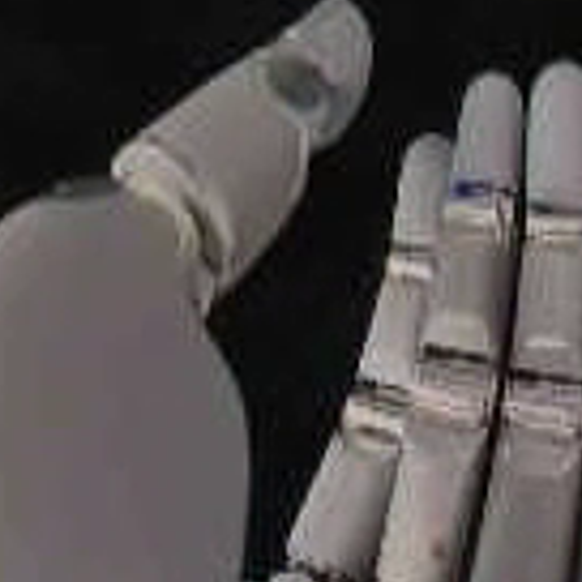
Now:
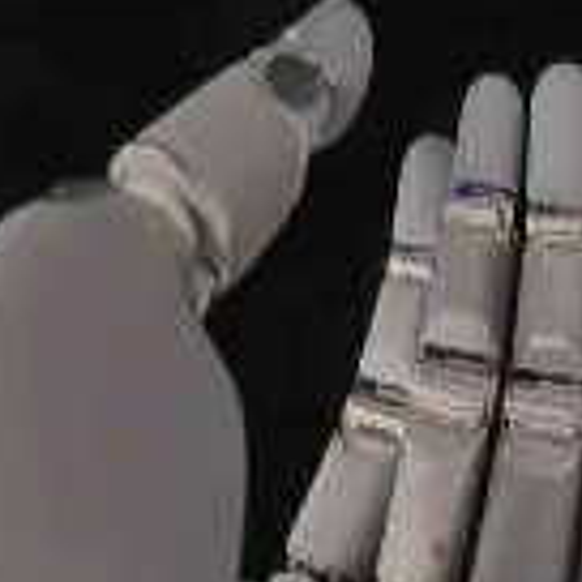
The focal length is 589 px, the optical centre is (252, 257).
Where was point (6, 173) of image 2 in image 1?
[6, 170]
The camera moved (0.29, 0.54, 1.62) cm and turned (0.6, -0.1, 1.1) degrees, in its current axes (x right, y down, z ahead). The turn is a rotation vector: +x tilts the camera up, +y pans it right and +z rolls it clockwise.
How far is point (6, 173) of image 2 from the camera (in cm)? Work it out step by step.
Match in image 1: (6, 170)
Lens distortion: too large to triangulate
Depth by eye: about 80.0 cm
